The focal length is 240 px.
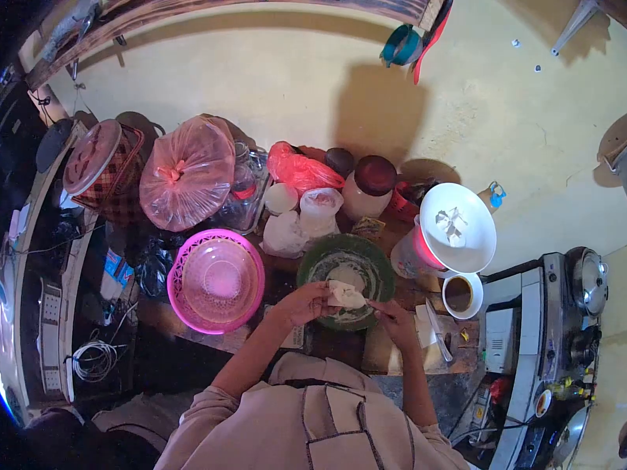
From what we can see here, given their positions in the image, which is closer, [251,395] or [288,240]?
[251,395]

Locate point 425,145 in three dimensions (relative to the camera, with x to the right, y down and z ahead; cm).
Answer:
(29.1, -24.0, 55.7)

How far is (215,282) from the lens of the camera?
2.034 ft

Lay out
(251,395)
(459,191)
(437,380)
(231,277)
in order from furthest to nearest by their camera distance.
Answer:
1. (437,380)
2. (231,277)
3. (459,191)
4. (251,395)

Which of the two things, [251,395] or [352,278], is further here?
[352,278]

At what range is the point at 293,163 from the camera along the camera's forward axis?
1.896 ft

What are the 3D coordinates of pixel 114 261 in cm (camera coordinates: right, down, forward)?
(-106.5, 13.6, 94.9)

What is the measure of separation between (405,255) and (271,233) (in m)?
0.347

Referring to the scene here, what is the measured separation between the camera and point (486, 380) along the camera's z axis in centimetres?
114.6

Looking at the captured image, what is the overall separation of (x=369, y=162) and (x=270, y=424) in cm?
55.9

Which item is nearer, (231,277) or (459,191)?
(459,191)

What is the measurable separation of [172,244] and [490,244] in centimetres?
74.7

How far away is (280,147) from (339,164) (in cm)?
17.6

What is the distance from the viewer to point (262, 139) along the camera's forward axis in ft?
2.271

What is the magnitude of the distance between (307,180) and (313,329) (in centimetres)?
36.7

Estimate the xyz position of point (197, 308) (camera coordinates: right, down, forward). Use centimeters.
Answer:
(-31.6, 19.4, 57.5)

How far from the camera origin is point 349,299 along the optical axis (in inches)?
16.75

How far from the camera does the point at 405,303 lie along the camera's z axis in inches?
23.97

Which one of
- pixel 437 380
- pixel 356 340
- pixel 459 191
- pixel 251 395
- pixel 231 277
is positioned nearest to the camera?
pixel 251 395

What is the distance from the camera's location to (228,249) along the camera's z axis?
627mm

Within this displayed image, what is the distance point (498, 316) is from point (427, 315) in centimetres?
114.7

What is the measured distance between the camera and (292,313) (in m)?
0.411

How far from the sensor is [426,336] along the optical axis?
58.2 centimetres
